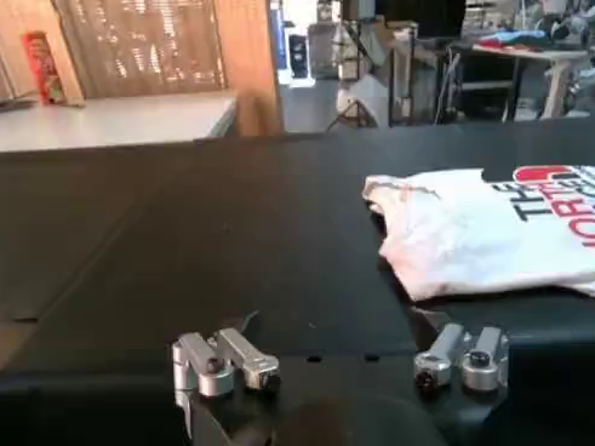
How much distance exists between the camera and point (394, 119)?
11.606 ft

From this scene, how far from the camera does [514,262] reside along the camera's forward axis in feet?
1.084

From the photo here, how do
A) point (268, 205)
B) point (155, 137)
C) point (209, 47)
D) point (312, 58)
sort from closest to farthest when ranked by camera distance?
point (268, 205), point (155, 137), point (209, 47), point (312, 58)

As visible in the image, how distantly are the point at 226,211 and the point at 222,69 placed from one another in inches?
40.64

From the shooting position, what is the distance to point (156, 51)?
139.8 centimetres

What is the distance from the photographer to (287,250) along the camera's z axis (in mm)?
416

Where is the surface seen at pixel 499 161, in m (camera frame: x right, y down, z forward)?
(0.304, -0.092, 0.584)

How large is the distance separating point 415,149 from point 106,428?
1.865 ft

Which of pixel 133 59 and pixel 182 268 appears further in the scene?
pixel 133 59

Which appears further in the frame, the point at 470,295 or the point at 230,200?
the point at 230,200

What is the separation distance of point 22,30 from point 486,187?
161.1 centimetres

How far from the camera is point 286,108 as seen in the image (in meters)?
4.811

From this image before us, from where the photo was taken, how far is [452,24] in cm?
328.2

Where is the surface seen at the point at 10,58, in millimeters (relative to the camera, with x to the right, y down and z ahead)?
(-1021, -585, 1463)

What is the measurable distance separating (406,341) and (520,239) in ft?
0.521

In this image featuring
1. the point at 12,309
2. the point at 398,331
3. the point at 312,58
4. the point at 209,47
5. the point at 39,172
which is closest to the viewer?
the point at 398,331

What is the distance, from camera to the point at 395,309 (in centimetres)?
32.0

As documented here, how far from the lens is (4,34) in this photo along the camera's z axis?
143.8 centimetres

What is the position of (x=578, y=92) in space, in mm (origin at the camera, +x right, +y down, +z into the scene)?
(1457, -675, 1988)

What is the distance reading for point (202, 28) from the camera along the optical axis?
1356 millimetres

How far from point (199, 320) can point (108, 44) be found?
1396 millimetres

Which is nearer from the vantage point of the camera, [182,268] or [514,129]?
[182,268]

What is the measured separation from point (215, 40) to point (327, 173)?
99.6 cm
